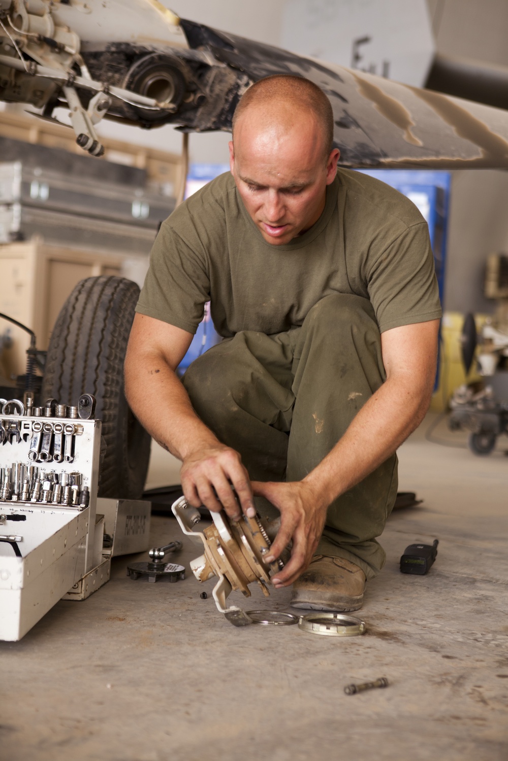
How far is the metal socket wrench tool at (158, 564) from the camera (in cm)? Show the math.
Edge pixels: (127, 568), (185, 568)
Physical span across the view: about 11.4 cm
Apparent span = 185 - 127 = 58 px
Focal length: about 730 px
Depth = focal length * physical span / apparent span = 730 * 11.4 / 58 = 143.5 cm
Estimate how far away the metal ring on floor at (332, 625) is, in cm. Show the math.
Edge pixels: (298, 623), (365, 626)
Physical span across the view: about 10.7 cm
Apparent span = sqrt((365 - 298)^2 + (626 - 623)^2) = 67 px
Depth = focal length * physical span / apparent span = 730 * 10.7 / 67 = 116.6 cm
